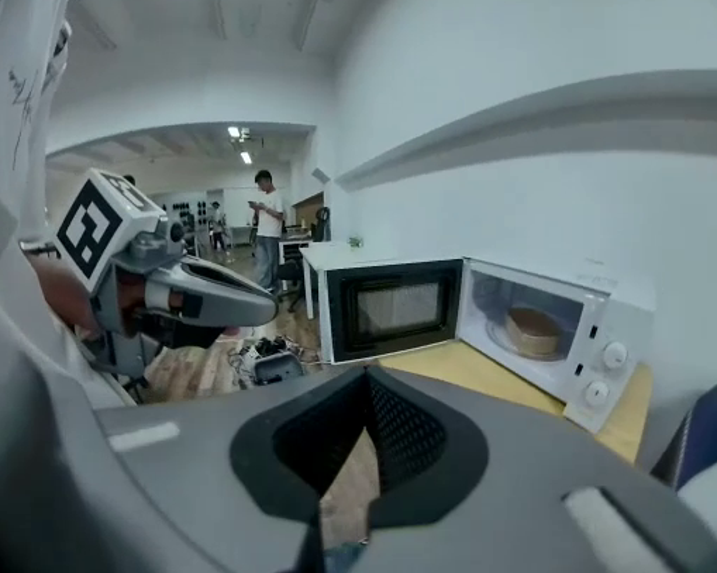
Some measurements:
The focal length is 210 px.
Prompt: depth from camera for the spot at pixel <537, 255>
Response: 63.2 centimeters

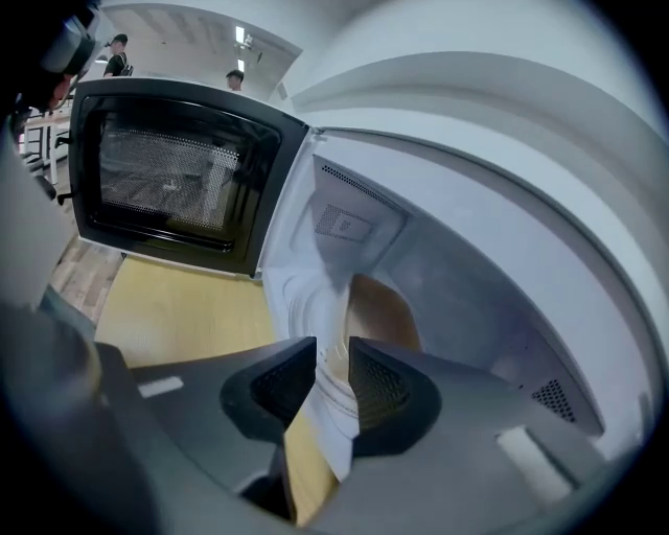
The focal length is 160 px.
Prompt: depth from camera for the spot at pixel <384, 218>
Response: 31.4 centimeters

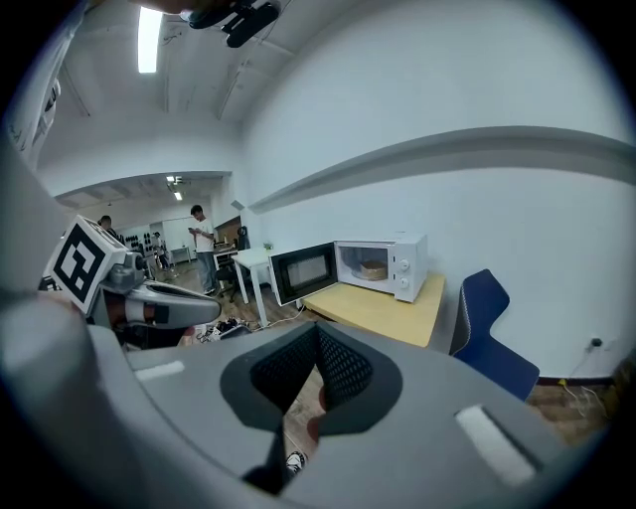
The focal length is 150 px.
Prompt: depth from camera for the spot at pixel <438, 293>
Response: 56.9 centimeters

